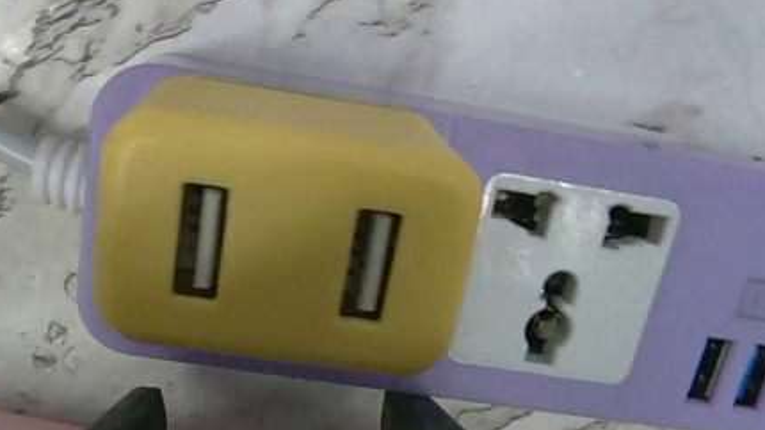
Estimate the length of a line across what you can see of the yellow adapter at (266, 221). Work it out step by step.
Actual size ≈ 4.5 cm
Edges: (97, 199), (473, 250)
Size in pixels = √((473 − 97)² + (250 − 199)²) = 379 px
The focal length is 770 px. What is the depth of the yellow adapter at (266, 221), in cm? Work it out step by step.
Distance from the camera = focal length × actual size / size in pixels = 770 × 4.5 / 379 = 9.1 cm
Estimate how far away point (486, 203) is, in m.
0.126
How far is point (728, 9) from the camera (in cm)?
14.6
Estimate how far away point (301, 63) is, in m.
0.146
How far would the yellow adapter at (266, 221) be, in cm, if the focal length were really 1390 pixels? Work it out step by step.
Distance from the camera = focal length × actual size / size in pixels = 1390 × 4.5 / 379 = 16.5 cm
